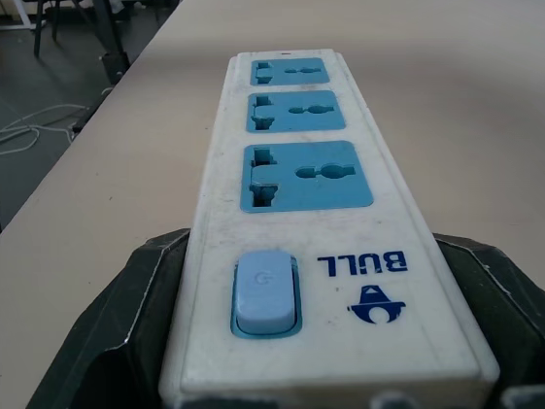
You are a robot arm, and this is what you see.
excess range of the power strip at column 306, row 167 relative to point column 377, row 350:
0.044 m.
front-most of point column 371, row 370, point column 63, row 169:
Point column 371, row 370.
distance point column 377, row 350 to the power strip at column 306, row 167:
0.056 m.
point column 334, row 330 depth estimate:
0.066 m.
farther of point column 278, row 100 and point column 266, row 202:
Point column 278, row 100.
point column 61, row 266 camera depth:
0.131 m.
